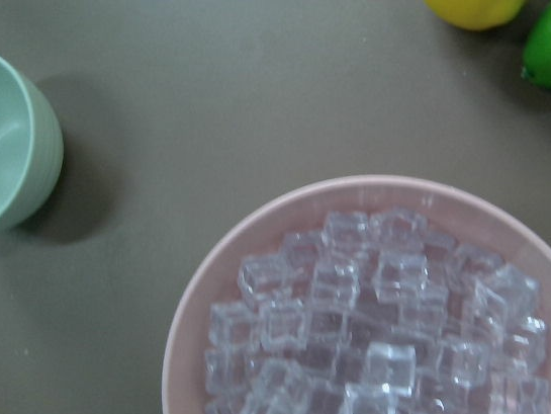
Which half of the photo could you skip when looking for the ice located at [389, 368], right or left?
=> left
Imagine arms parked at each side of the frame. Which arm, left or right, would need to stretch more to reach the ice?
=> left
